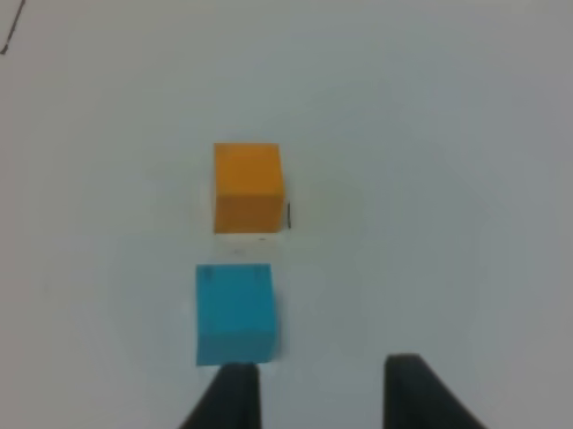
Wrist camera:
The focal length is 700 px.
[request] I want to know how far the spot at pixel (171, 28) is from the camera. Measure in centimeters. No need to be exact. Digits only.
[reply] 56
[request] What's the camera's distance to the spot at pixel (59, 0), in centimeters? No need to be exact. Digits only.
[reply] 57
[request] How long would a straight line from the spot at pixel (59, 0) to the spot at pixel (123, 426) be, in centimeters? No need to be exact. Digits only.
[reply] 36
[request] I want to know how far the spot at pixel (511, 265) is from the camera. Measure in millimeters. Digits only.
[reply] 451
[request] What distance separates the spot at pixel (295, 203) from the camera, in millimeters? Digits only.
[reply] 463
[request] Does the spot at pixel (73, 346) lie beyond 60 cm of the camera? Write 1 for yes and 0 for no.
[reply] 0
